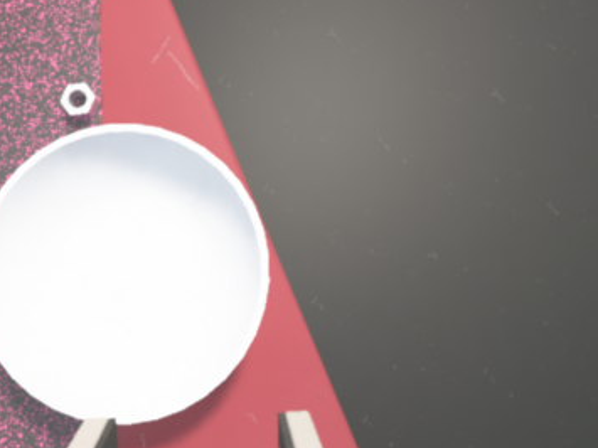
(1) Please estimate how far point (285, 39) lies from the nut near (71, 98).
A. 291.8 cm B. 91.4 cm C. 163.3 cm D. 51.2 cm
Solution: B
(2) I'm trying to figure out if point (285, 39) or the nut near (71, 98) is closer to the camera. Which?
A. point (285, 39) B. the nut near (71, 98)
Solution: B
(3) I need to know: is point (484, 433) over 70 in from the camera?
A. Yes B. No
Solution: B
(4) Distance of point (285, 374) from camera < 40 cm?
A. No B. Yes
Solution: B
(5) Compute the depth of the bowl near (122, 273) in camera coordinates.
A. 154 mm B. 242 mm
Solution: B
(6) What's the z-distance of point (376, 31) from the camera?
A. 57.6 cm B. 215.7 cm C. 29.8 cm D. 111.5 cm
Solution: D
